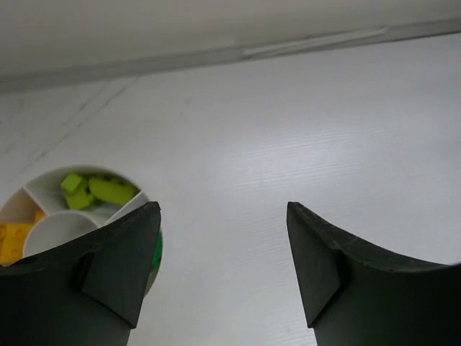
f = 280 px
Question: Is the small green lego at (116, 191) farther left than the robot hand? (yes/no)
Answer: yes

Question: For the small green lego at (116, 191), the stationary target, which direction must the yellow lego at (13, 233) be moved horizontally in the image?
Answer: right

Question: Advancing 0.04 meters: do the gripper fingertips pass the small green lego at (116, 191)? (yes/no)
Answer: no

